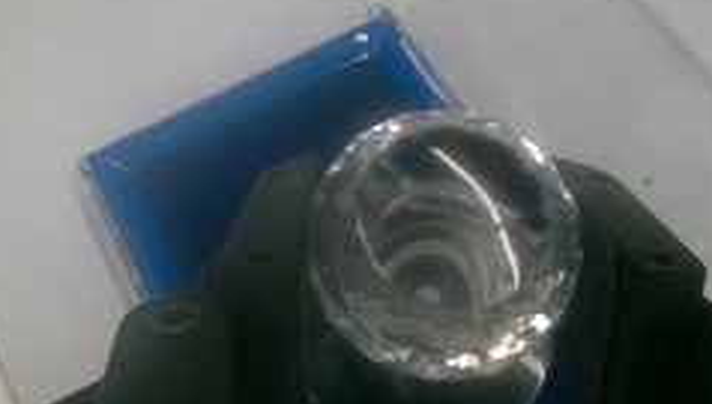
### Is the spot at pixel (189, 219) farther from the camera than the spot at pixel (542, 34), or is it the other way around? Tell me briefly.
The spot at pixel (542, 34) is the farther one.

### Is the spot at pixel (614, 210) farther from the camera than the spot at pixel (73, 115), or is it the other way around? Tell me briefly.
The spot at pixel (73, 115) is the farther one.

### Distance of the spot at pixel (243, 55) from the lens, in m? Roughly is fine. Tell me briefly.
Around 0.19 metres.

### How far does the spot at pixel (629, 37) lie from the point of view of this shot, in m? Roughly is fine. Tell me briefly.
Looks like 0.19 metres.

### Tell me the distance between the spot at pixel (614, 210) and the spot at pixel (566, 1). In m, please. Roughly is fine. Tell me briefly.
Close to 0.13 metres.

### Length of the straight line joining the spot at pixel (189, 219) and the spot at pixel (629, 37), in m? Roughly is fine. Tell me briefly.
I'd say 0.13 metres.

### How far does the spot at pixel (566, 1) lie from the point of view of this shot, in m? Roughly is fine. Tell me briefly.
Maybe 0.19 metres.

### I'm wondering how far the spot at pixel (243, 55) is from the spot at pixel (73, 115). In m, please. Roughly is fine. Tell me briefly.
It's about 0.05 metres.

